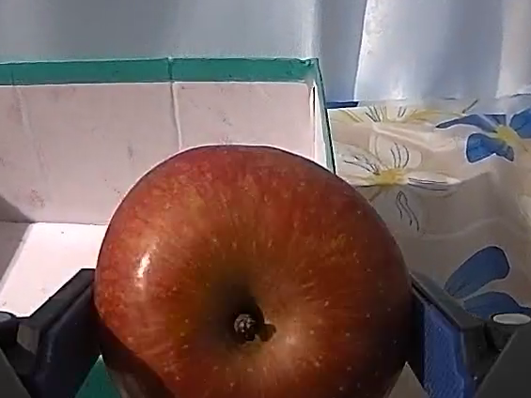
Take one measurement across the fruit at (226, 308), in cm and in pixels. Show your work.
True size ≈ 5.3 cm
Opposite edges: (96, 308), (411, 308)
Apparent size = 411 − 96 = 315 px
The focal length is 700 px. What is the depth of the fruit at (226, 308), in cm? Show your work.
Distance = focal length × true size ÷ apparent size = 700 × 5.3 ÷ 315 = 11.8 cm
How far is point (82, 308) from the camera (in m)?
0.116
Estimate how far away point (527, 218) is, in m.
0.408
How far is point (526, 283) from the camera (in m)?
0.355
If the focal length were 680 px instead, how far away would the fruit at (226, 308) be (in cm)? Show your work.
Distance = focal length × true size ÷ apparent size = 680 × 5.3 ÷ 315 = 11.4 cm
